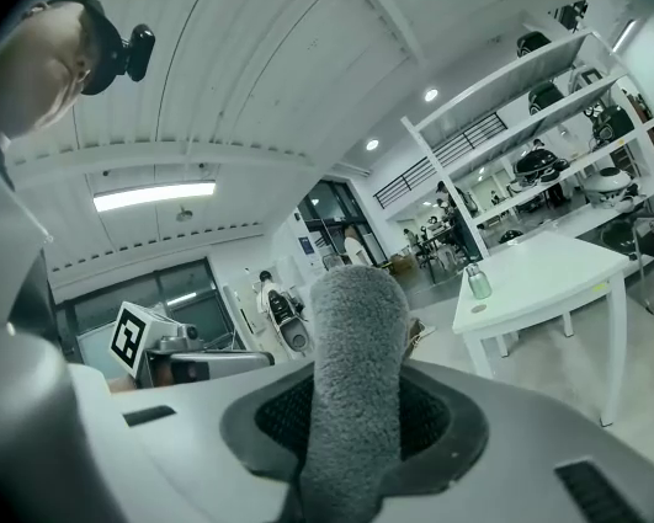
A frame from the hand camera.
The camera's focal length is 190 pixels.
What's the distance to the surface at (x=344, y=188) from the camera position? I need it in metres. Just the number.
7.2

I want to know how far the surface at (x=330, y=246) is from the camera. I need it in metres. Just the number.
5.5

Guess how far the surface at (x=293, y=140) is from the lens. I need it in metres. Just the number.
2.2

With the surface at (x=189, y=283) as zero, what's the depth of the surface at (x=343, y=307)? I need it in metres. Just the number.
-2.9

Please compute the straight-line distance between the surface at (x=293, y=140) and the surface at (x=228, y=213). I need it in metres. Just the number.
1.6

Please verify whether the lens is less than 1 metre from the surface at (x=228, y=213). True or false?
False.

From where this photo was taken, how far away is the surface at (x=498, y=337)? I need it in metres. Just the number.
0.9

